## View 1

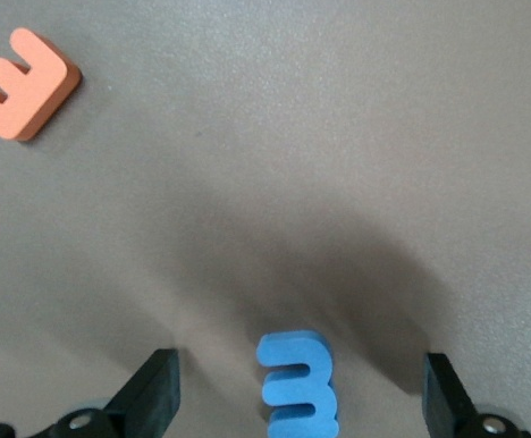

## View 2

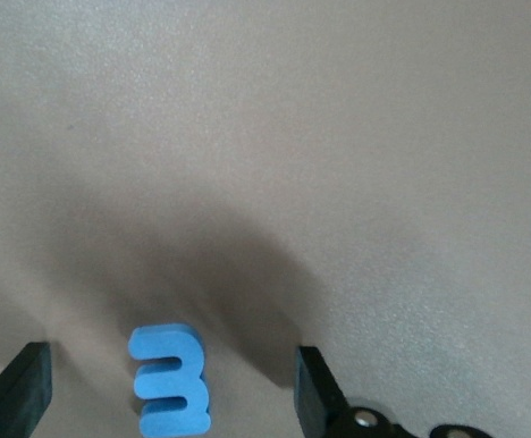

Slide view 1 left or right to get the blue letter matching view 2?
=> left
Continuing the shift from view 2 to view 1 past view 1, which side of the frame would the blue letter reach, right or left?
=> right
